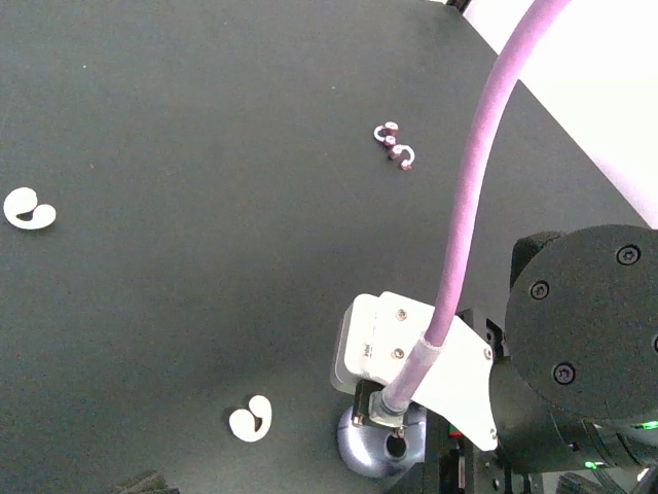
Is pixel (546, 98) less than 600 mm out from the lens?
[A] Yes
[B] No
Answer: [B]
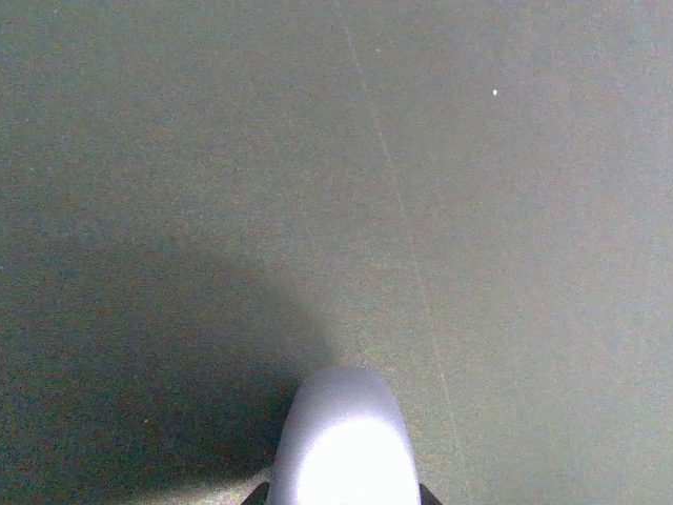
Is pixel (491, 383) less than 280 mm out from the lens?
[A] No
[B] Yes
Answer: [B]
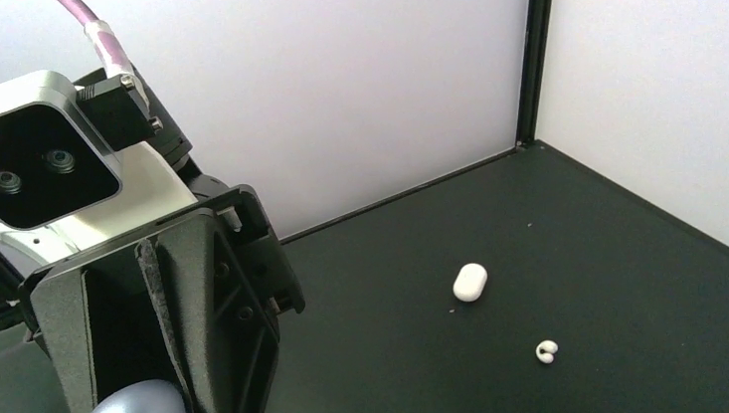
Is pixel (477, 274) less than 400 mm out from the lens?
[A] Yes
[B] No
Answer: [B]
